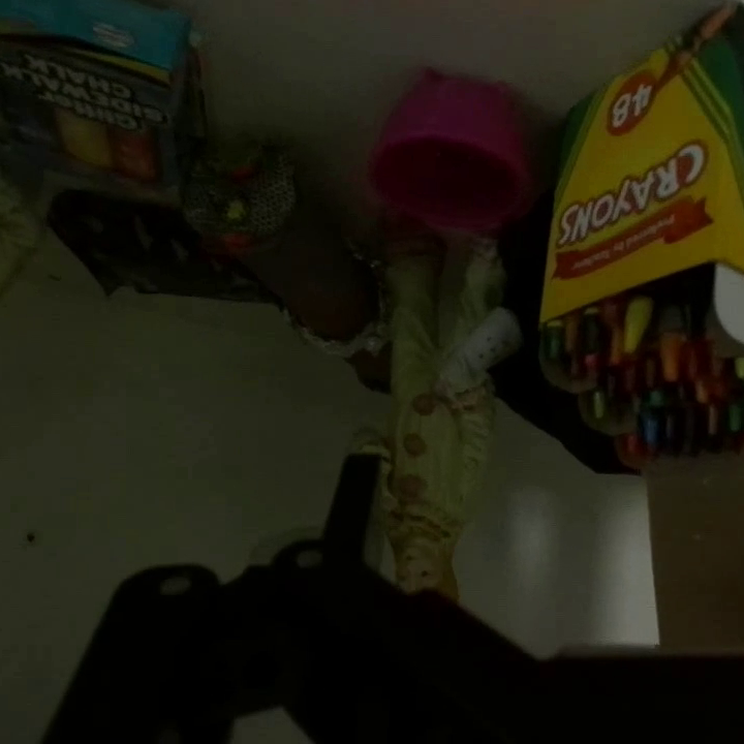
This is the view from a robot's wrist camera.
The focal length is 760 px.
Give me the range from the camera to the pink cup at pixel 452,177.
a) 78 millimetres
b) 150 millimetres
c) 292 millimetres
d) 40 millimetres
c) 292 millimetres
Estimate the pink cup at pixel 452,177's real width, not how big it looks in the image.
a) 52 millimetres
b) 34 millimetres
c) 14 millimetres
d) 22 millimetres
a) 52 millimetres
